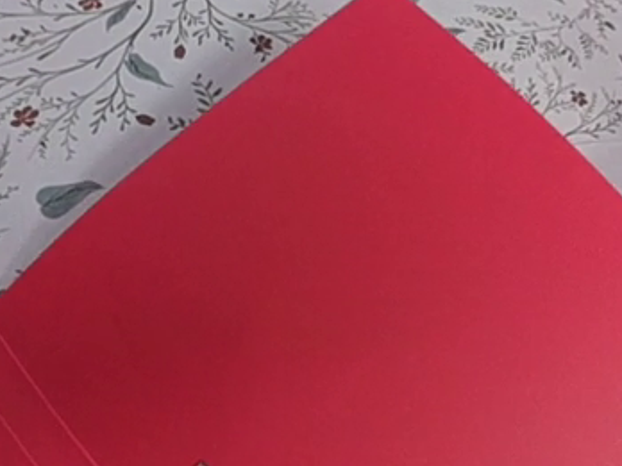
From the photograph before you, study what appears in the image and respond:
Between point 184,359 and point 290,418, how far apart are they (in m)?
0.05

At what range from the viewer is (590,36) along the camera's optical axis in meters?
0.41

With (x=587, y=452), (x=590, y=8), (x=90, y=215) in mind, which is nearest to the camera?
(x=587, y=452)

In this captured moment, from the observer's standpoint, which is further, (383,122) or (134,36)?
(134,36)

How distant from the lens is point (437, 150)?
25.3 centimetres

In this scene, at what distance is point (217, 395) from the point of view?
0.23m

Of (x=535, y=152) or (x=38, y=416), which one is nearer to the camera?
(x=38, y=416)

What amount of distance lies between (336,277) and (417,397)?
56 mm

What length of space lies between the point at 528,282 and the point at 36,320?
0.670 ft

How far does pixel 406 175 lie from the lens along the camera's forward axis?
0.822ft

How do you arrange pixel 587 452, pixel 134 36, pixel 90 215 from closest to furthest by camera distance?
pixel 587 452, pixel 90 215, pixel 134 36

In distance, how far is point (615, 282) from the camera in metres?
0.24

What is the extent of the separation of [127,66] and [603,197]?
0.815 ft

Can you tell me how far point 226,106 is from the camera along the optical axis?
10.33 inches

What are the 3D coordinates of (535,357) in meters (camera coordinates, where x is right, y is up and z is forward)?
(0.089, -0.050, 0.227)

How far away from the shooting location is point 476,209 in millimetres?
245

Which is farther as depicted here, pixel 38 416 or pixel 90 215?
pixel 90 215

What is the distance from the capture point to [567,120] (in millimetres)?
365

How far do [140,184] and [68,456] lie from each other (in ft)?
0.39

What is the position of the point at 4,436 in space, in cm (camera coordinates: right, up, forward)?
(-12.6, -8.3, 21.8)

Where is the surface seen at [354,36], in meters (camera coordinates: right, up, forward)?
(0.020, 0.090, 0.270)

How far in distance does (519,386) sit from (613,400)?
43mm

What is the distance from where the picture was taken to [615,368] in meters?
0.23
